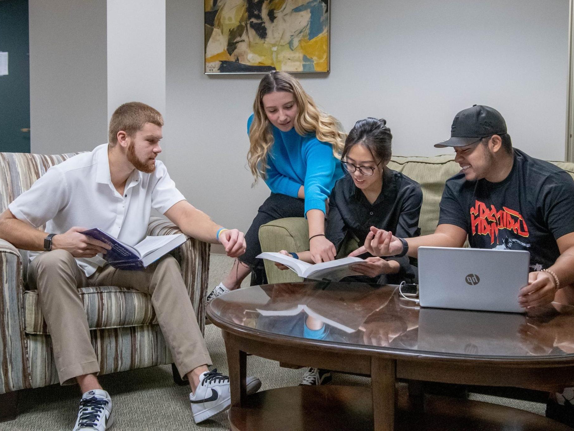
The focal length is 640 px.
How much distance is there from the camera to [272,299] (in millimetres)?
1799

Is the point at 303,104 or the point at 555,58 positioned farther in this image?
the point at 555,58

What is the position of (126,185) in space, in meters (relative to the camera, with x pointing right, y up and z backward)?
(-0.57, 0.11, -2.29)

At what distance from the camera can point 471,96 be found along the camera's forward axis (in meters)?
4.07

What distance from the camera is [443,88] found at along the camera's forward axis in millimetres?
4136

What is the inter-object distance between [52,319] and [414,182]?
135 centimetres

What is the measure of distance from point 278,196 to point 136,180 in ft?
2.43

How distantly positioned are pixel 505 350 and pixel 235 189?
144 inches

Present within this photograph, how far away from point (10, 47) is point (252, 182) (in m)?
2.76

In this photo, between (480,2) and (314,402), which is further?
(480,2)

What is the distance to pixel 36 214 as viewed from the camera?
7.01ft

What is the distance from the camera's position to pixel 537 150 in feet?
12.9

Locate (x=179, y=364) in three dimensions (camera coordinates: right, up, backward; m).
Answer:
(-0.34, -0.47, -2.04)

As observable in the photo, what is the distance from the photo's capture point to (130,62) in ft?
9.25

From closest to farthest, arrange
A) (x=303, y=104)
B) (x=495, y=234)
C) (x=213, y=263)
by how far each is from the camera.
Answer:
(x=495, y=234) → (x=303, y=104) → (x=213, y=263)

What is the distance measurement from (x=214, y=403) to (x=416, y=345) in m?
0.85

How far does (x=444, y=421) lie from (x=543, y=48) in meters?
2.96

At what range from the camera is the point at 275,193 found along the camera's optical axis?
9.42ft

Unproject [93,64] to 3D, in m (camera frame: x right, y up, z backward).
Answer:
(-1.55, 1.21, -5.15)

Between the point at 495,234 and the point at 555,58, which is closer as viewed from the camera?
the point at 495,234

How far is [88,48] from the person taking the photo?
5.15m

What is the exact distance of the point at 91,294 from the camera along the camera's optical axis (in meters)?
2.06

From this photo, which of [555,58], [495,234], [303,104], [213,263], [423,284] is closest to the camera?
[423,284]
